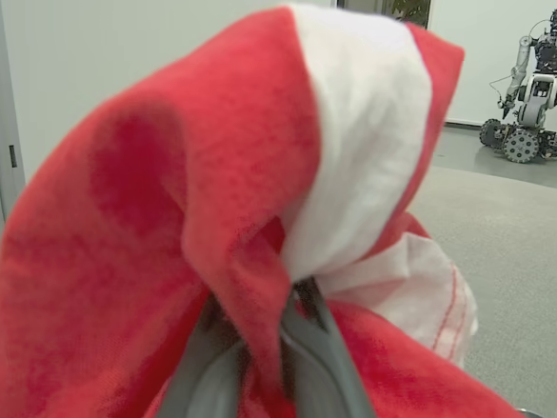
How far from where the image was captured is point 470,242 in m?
0.78

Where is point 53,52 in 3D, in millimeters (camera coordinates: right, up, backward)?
(-354, 247, -727)

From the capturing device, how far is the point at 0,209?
705 millimetres

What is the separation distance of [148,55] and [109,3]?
0.382 ft

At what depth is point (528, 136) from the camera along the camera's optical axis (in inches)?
121.37

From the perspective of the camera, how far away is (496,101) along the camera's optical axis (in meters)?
3.69

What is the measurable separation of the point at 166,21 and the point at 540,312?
789mm

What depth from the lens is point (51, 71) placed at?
72.9 cm

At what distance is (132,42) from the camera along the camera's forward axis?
0.84 metres

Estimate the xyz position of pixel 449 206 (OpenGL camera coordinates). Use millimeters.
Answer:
(336, 4, -938)

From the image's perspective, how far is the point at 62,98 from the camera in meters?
0.75

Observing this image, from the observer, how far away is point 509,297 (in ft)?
2.01

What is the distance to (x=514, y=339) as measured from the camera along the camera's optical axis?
1.728 ft

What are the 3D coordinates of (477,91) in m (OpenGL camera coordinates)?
(1.542, 0.905, -3.758)
